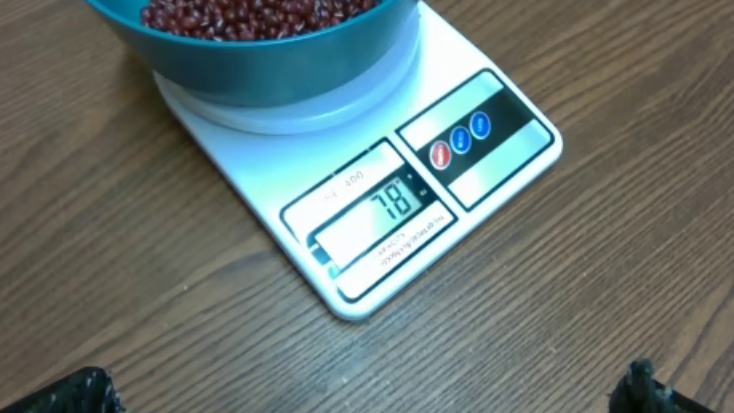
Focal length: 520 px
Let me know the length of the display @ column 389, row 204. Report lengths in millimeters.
50 millimeters.
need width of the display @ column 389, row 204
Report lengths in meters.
0.020 meters.
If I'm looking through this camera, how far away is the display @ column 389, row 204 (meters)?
0.250 meters.
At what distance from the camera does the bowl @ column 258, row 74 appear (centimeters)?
20.0 centimeters.
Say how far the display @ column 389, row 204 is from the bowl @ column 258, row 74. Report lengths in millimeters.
87 millimeters.
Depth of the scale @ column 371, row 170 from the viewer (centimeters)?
25.4 centimeters.
